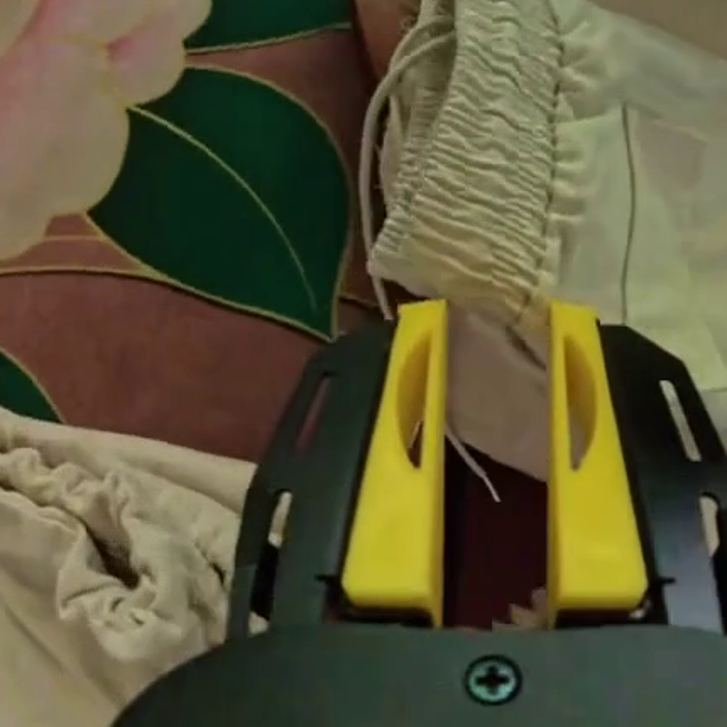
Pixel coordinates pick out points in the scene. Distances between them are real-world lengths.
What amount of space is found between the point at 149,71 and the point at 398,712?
0.368 meters

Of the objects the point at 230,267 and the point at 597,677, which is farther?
the point at 230,267

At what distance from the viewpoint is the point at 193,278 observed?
28.1 centimetres

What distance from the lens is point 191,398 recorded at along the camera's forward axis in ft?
0.910

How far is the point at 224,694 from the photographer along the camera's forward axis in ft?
0.172

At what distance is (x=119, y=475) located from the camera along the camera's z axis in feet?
0.678

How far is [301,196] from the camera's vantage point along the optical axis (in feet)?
0.930

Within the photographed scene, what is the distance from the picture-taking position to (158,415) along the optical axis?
27.6cm

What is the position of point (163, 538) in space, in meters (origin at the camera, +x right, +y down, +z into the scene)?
(-0.088, 0.073, 0.193)

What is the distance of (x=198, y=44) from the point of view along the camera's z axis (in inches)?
11.19

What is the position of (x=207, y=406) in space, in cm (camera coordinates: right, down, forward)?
(-9.2, 2.6, 27.7)

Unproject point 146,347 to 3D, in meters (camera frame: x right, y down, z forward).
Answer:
(-0.131, -0.007, 0.278)

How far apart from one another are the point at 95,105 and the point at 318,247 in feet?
0.641

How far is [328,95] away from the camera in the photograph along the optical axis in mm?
285

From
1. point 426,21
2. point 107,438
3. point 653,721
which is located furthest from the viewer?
point 107,438

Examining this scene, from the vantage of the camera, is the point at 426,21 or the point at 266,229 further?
the point at 266,229

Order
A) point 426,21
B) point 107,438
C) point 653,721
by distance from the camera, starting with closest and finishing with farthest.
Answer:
point 653,721, point 426,21, point 107,438

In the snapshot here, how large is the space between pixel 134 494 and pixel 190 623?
5.9 cm

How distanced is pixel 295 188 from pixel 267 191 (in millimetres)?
17

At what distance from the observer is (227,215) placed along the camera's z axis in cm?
28.3

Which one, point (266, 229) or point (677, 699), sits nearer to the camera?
point (677, 699)

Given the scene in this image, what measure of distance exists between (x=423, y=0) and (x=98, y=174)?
22.8 cm

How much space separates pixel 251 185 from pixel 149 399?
141 mm
